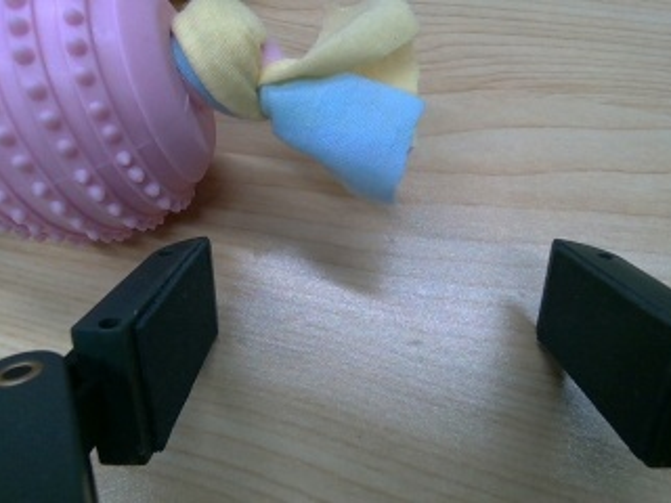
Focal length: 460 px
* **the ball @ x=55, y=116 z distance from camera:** 0.071 m
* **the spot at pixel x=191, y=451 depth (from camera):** 0.088 m
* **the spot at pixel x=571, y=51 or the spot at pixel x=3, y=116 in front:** the spot at pixel x=3, y=116
